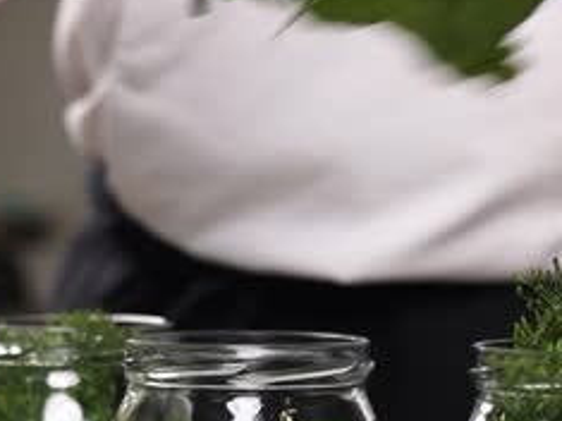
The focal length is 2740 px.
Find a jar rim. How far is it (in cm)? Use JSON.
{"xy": [247, 360], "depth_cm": 90.1}
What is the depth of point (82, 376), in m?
1.013
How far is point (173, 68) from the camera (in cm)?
130.3
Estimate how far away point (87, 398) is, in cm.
101.5
